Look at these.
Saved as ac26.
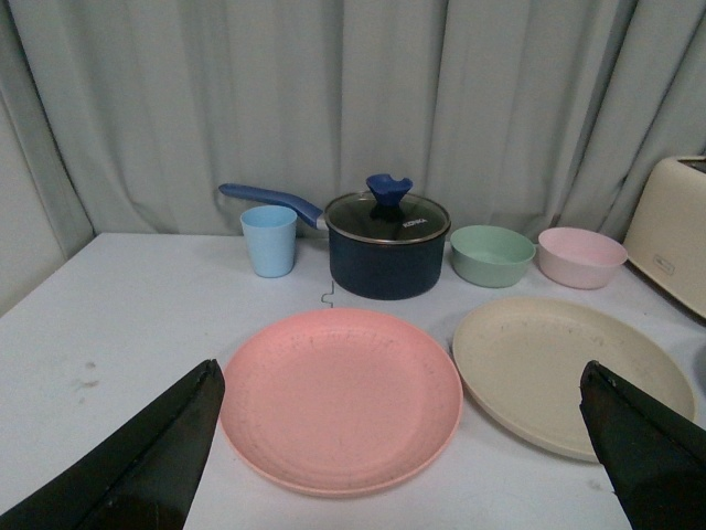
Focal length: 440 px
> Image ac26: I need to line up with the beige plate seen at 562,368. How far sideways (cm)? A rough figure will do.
21 to the right
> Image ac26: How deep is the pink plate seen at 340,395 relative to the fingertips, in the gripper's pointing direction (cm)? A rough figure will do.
24
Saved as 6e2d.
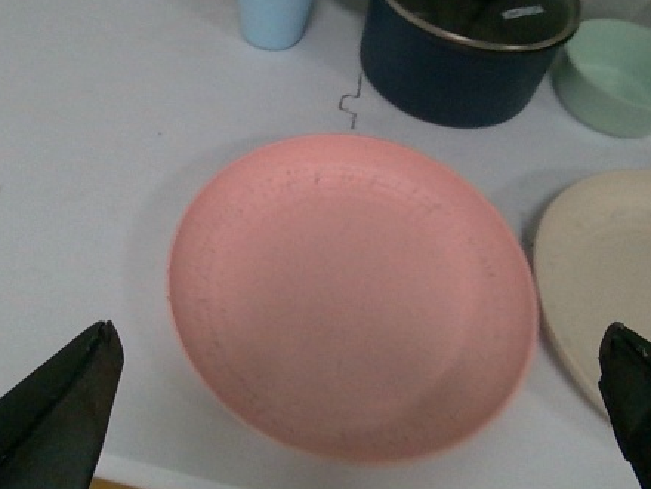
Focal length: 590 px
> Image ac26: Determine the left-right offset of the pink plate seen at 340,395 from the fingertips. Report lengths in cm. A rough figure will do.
2 to the left
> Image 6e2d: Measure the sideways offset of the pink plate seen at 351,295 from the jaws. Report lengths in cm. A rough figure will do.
3 to the right
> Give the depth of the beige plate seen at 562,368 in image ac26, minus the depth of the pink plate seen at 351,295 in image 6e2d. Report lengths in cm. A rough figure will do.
8
